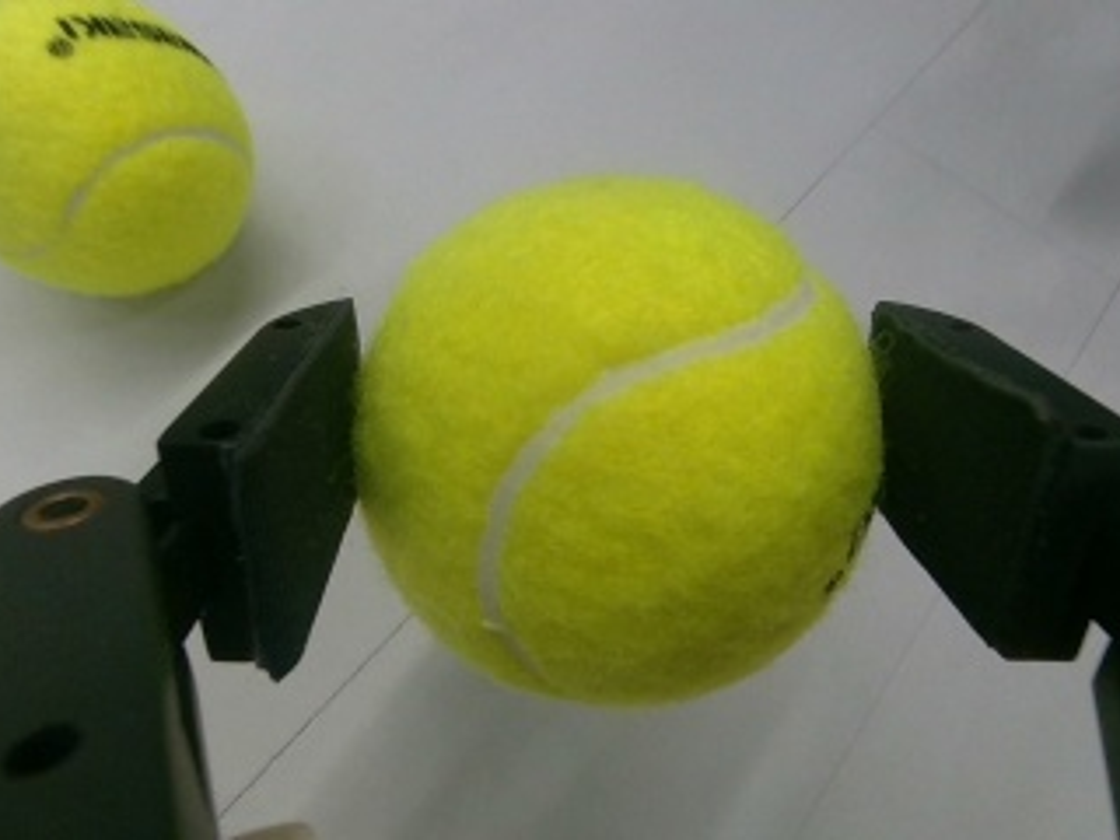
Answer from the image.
Prompt: Could a parallel gripper set to 100 mm close around the tennis ball near (621,435)? Yes or no?
Response: Yes.

Prompt: Find the distance between the tennis ball near (621,435) and the camera.
Response: Roughly 78 mm from the viewpoint.

